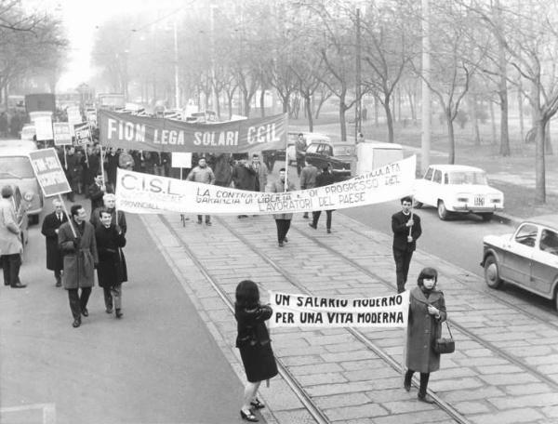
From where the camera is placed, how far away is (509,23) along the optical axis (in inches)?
937

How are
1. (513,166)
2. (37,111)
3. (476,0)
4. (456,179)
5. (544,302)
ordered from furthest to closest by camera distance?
(37,111)
(513,166)
(476,0)
(456,179)
(544,302)

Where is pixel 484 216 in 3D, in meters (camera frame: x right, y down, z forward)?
(5.31, 0.11, 20.25)

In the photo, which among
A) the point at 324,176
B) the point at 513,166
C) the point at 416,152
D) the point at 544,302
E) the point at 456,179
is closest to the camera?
the point at 544,302

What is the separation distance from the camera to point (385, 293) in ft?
41.0

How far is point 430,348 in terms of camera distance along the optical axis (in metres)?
7.78

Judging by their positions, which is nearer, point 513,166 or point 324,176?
point 324,176

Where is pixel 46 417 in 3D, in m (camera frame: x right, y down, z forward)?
(-2.22, 1.96, 7.48)

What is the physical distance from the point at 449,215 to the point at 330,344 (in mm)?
10905

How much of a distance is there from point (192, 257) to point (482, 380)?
763 centimetres

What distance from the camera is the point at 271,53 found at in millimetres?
49938

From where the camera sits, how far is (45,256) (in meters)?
15.3

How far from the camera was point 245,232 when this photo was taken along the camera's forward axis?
17859mm

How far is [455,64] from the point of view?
26438 millimetres

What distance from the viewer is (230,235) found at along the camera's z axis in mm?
17422

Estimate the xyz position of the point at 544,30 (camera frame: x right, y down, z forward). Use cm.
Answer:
(763, -523, 2248)

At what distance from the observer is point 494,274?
12891 mm

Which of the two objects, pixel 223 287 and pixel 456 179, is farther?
pixel 456 179

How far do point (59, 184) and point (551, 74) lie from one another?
57.6 feet

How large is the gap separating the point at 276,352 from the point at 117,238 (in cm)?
280

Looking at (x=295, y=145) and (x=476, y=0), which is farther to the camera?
(x=295, y=145)

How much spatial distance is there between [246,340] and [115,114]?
25.6ft

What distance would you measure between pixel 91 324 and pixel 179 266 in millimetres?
3795
